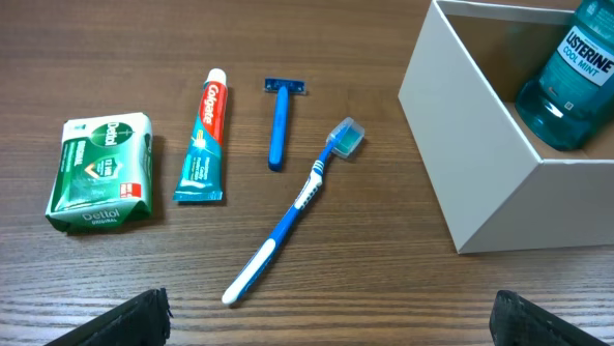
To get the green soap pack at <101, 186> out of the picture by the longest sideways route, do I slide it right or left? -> right
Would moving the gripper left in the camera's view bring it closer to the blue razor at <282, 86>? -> yes
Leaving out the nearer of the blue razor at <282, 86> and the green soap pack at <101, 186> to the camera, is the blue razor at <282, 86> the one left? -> yes
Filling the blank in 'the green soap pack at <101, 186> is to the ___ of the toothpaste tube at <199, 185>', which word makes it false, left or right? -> right
